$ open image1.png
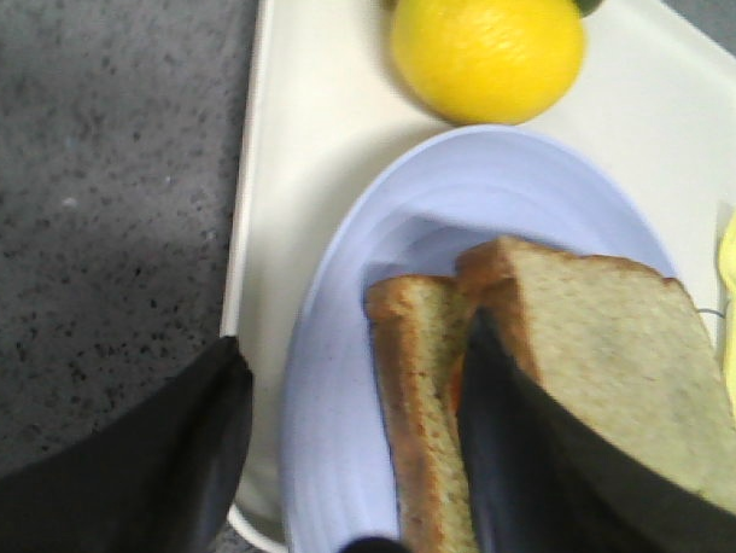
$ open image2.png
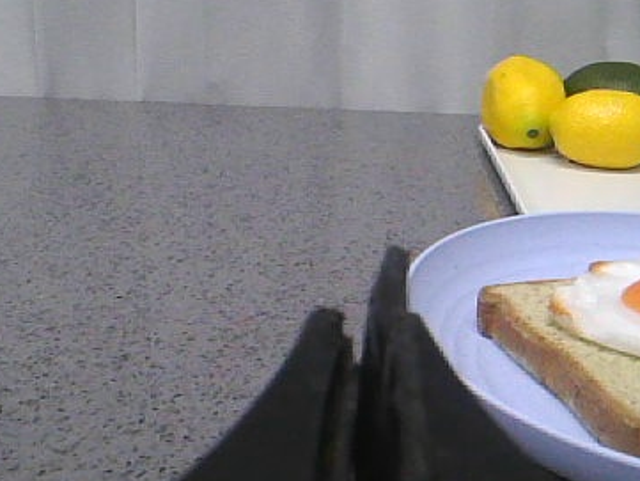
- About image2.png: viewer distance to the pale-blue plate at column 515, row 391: 325 millimetres
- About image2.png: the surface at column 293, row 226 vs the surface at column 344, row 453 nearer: the surface at column 344, row 453
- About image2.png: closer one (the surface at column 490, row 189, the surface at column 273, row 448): the surface at column 273, row 448
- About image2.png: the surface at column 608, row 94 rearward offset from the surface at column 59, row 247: 127 millimetres
